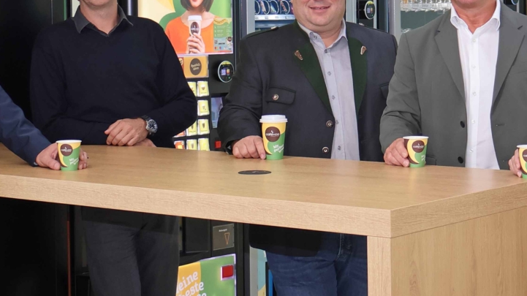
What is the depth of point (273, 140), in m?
3.283
